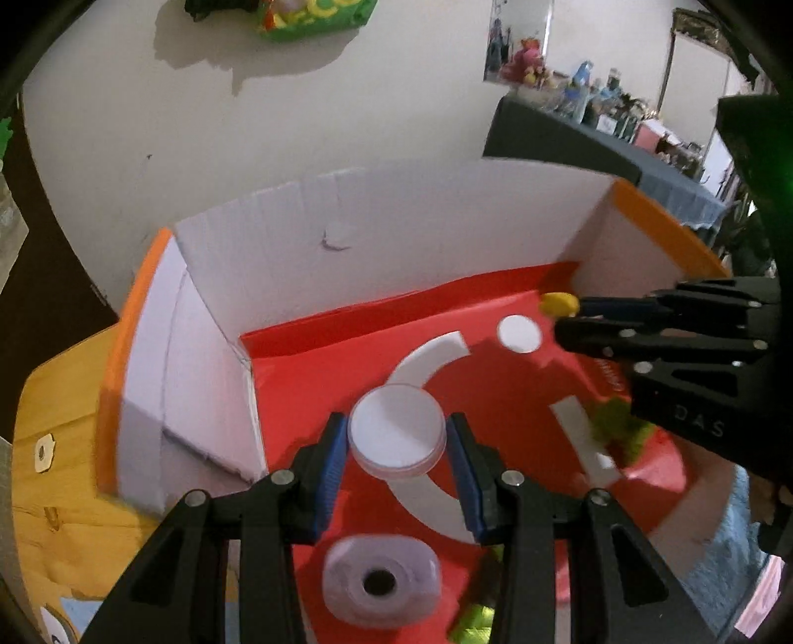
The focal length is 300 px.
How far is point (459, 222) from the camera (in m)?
0.158
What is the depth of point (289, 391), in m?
0.173
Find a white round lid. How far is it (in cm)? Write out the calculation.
Position in the image: (397, 425)
Endpoints: (348, 435), (444, 426)
Size in the image = √((444 − 348)² + (435 − 426)²) = 96 px
True size ≈ 3.7 cm
Distance from the camera = focal length × true size / size in the image = 300 × 3.7 / 96 = 11.6 cm
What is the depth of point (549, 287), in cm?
22.5
